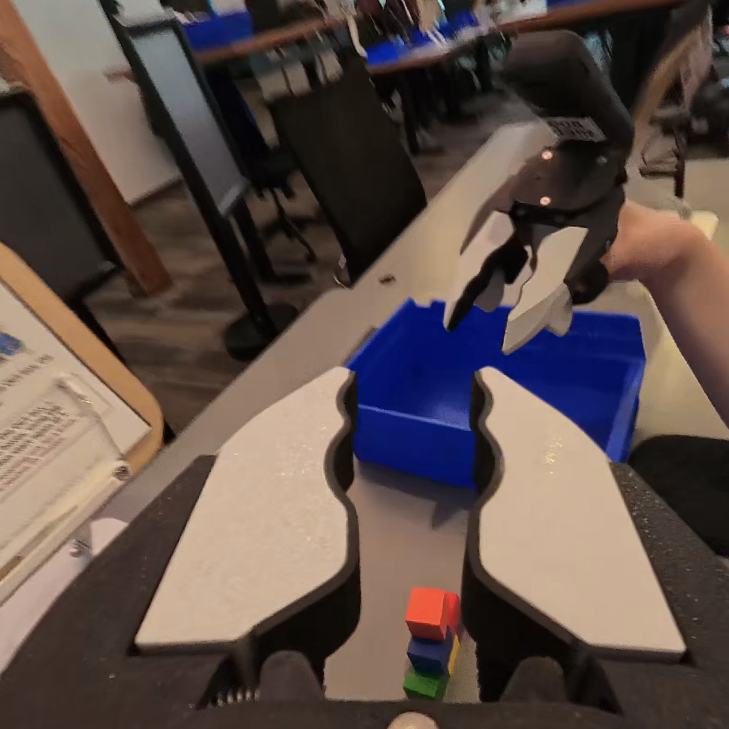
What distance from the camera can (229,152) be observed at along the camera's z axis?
3.548 ft

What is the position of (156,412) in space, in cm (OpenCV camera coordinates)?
(-19.1, 4.8, 48.0)

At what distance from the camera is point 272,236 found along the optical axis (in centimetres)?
334.8

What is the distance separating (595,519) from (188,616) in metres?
0.063

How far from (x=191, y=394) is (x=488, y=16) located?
15.847ft

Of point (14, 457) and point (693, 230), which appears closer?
point (693, 230)

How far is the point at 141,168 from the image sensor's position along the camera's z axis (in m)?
5.232

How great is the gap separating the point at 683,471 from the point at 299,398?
0.449 metres

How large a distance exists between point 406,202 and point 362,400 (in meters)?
1.095

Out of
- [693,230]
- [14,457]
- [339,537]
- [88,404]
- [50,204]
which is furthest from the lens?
[50,204]

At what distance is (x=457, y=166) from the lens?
395.3 cm

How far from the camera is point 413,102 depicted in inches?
168.35

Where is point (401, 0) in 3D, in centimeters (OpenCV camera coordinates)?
(34.2, -299.8, 429.4)

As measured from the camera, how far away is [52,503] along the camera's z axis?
1.309ft

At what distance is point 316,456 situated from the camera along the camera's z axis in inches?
3.72

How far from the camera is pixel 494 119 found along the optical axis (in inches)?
189.57

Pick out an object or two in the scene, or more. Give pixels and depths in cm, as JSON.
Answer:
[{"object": "grey table", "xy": [402, 532], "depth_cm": 47.0}, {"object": "green cube", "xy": [424, 684], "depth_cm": 32.9}, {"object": "orange top cube", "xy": [427, 614], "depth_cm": 31.9}]
